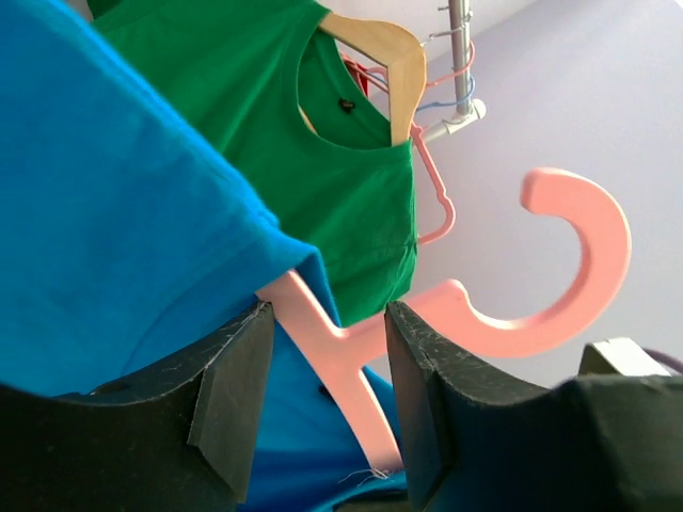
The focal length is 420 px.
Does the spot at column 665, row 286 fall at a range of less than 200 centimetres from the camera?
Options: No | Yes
Yes

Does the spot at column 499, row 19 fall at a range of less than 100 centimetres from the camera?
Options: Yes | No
Yes

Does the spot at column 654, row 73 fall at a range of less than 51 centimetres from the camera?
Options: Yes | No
No

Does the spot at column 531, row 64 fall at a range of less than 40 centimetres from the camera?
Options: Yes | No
No

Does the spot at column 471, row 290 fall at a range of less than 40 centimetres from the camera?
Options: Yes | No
No

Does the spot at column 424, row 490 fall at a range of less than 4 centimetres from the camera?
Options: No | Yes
No

